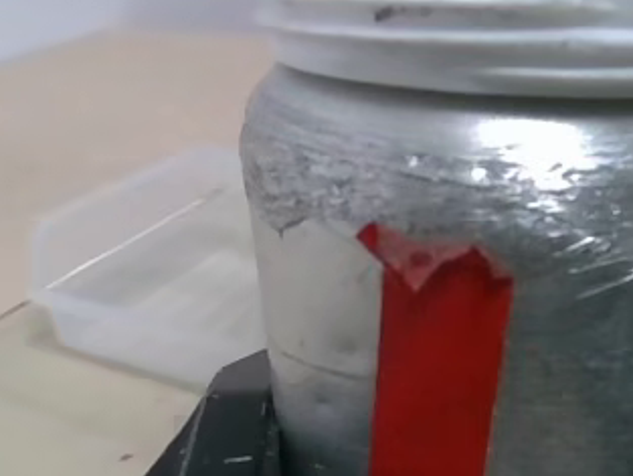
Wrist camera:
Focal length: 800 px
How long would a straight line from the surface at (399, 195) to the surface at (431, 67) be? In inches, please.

0.4

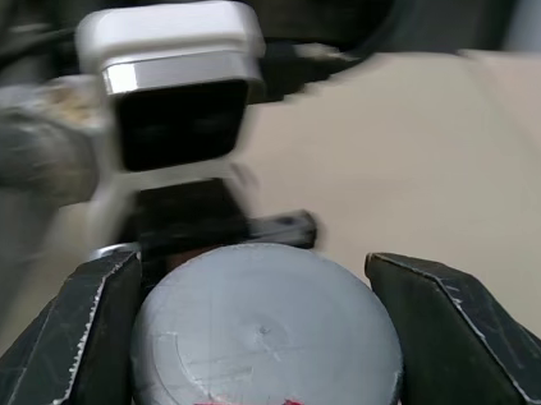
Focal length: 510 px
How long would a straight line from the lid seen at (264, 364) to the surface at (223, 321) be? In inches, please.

0.4

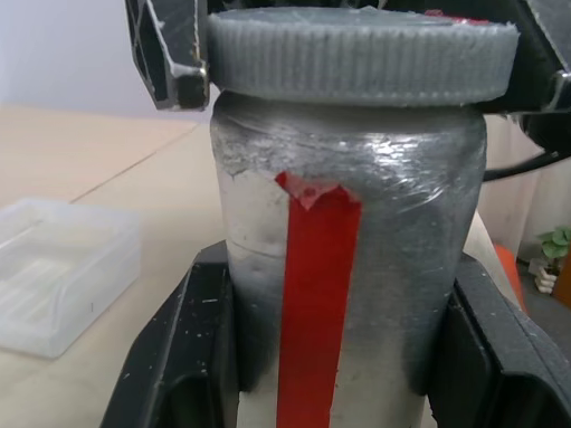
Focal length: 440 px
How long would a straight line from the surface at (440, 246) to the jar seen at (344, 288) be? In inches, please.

0.6

